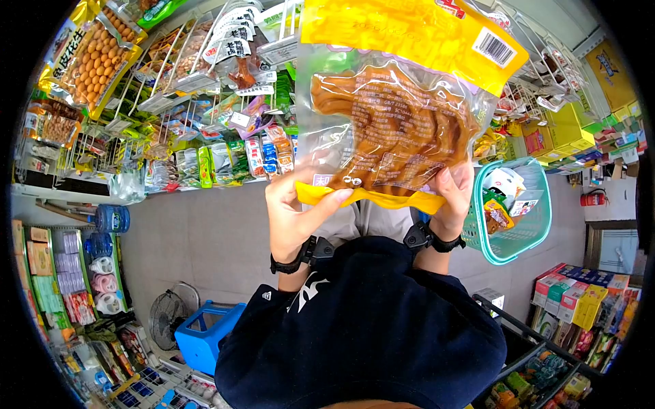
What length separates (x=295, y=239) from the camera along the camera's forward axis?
22.1 cm

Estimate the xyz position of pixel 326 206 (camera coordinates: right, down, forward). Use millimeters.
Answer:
(-5, 4, 197)

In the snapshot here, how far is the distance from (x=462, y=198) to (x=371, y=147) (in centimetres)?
11.2

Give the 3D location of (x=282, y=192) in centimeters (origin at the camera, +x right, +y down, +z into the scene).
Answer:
(-4.9, -0.9, 20.2)

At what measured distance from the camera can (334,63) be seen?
0.111 metres

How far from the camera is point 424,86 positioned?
0.406 feet

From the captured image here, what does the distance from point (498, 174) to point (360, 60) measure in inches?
24.29

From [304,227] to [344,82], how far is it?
5.54 inches

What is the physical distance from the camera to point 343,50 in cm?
10.2

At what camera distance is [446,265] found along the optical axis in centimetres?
34.8

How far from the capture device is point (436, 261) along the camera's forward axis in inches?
13.17

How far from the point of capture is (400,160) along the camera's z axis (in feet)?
0.546

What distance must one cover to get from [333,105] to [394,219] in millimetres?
506

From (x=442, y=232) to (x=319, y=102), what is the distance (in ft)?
0.790

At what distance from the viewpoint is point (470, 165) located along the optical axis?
18.3 centimetres

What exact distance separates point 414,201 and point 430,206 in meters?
0.025

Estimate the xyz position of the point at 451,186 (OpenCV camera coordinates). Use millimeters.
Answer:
(117, -15, 182)

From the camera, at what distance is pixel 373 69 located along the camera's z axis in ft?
0.377
